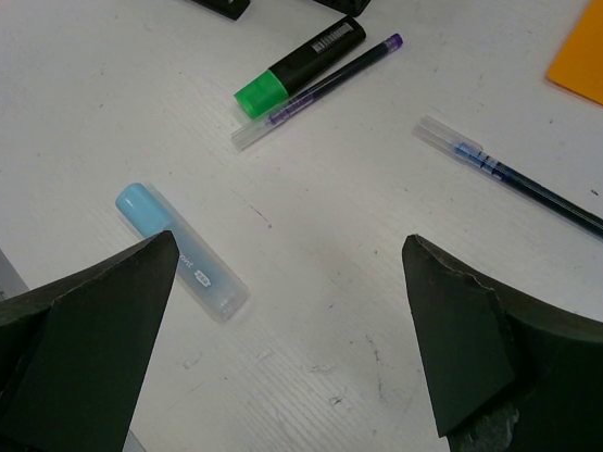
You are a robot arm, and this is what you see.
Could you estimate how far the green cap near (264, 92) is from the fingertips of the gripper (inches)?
7.1 in

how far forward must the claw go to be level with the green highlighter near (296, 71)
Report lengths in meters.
0.181 m

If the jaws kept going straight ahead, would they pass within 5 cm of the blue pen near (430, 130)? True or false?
False

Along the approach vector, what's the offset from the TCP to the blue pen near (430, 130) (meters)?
0.134 m

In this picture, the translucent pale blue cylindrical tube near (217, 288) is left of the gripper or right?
Left

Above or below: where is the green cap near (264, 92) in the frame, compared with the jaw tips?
Above

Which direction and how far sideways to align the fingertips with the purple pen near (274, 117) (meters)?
Left 0.018 m

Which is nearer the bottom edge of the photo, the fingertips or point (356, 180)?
The fingertips

